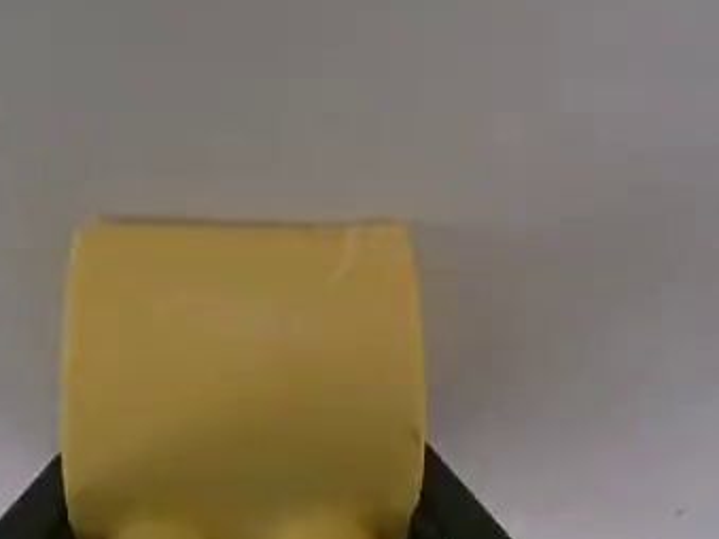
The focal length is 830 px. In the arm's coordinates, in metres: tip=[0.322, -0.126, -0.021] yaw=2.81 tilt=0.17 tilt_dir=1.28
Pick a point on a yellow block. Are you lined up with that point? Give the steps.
Yellow block: at (242, 374)
Going straight down, the gripper lands at: (243, 489)
Offset right in the picture ≈ 0.000 m
Offset up in the picture ≈ 0.028 m
Picture right, in the arm's axes = (cos(yaw), sin(yaw)) = (cos(2.81), sin(2.81)) = (-0.946, 0.326)
Picture up, in the arm's axes = (-sin(yaw), cos(yaw)) = (-0.326, -0.946)
Move = offset right × picture right + offset up × picture up = 0.000 × (-0.946, 0.326) + 0.028 × (-0.326, -0.946) = (-0.009, -0.026) m
Target = tip + move = (0.322, -0.126) + (-0.009, -0.026) = (0.313, -0.152) m
Distance to move = √((-0.009)² + (-0.026)²) = 0.028 m
Lined up (within 0.02 m)? 0.028 ≥ 0.02, so no
